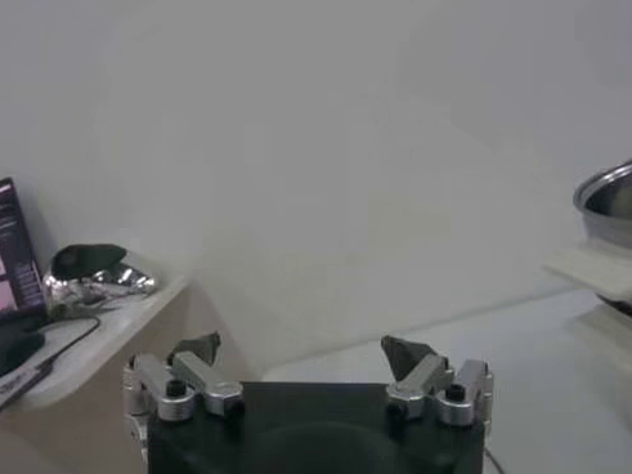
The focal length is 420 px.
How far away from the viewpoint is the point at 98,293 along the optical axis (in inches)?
26.03

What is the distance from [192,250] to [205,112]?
0.758 ft

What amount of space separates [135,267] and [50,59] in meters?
0.371

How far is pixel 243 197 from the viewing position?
692 millimetres

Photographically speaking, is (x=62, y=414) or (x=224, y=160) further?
(x=62, y=414)

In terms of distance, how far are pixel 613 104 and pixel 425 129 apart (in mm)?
256

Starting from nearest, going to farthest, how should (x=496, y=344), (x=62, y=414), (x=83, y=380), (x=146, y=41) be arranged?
(x=83, y=380) < (x=496, y=344) < (x=146, y=41) < (x=62, y=414)

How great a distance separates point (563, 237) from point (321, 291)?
0.379 meters

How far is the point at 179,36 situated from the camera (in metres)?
0.644

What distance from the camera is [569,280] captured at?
12.24 inches

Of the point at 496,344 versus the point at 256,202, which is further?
the point at 256,202

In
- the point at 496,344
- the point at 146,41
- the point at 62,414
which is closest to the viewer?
the point at 496,344

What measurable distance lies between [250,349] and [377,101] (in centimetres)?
46.9

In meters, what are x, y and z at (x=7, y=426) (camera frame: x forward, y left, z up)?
(0.827, 0.641, -0.394)

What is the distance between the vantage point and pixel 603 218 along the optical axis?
314 mm

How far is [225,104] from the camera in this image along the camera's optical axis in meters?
0.661

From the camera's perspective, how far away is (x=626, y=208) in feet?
1.324

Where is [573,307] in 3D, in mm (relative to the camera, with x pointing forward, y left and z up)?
(622, -365, -100)

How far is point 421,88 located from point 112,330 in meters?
0.546

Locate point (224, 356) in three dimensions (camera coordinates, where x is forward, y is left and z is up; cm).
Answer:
(76.0, 16.7, -21.6)

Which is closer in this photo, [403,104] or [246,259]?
[403,104]

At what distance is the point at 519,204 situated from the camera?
25.85 inches

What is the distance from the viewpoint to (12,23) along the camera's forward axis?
66.2cm
